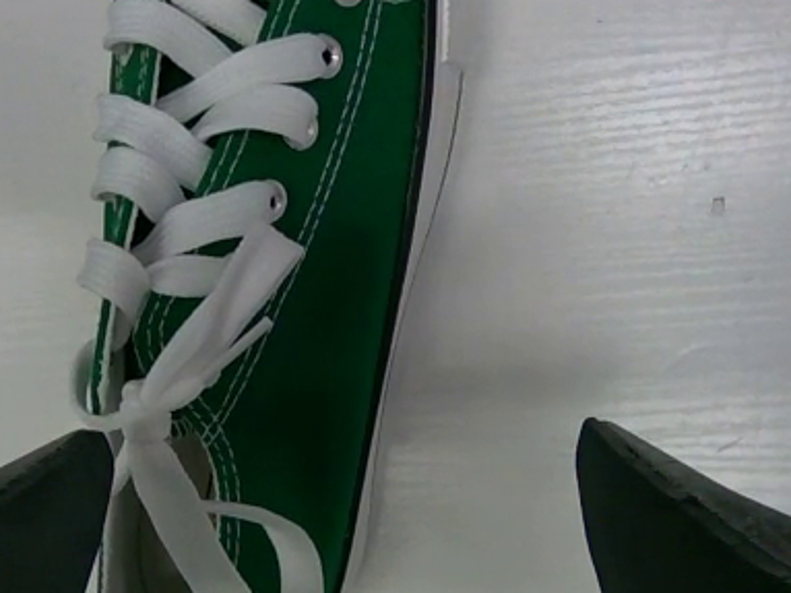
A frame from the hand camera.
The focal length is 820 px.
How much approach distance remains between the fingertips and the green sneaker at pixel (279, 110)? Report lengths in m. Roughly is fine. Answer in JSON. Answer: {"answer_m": 0.07}
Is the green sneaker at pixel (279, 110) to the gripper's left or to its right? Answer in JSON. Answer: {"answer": "left"}
